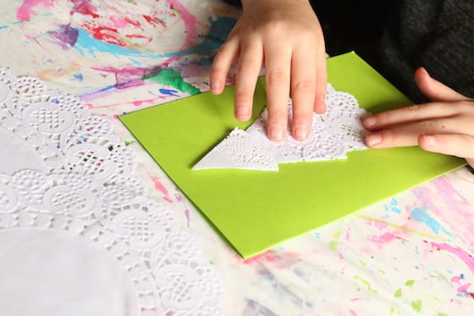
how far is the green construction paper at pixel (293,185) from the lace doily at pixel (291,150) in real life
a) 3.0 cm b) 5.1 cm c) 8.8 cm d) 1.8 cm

a) 3.0 cm

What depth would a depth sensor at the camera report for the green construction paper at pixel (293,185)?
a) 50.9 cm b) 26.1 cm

a) 50.9 cm

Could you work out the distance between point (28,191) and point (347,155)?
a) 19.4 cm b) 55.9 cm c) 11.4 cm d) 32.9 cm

a) 19.4 cm

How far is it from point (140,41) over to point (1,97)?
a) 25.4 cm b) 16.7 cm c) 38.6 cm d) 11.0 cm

d) 11.0 cm

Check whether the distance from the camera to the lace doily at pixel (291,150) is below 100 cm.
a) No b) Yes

b) Yes

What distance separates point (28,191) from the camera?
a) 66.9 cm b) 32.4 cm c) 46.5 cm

c) 46.5 cm

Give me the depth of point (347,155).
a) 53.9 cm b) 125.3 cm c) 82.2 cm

a) 53.9 cm

